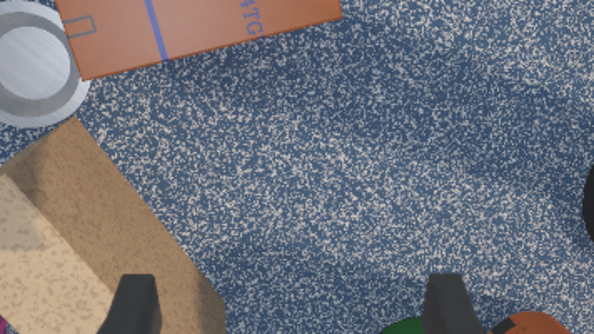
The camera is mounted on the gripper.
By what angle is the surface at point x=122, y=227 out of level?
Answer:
90°
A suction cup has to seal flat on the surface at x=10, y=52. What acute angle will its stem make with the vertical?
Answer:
0°
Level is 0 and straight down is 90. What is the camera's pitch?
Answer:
70°
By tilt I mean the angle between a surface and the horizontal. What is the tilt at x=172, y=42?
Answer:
0°
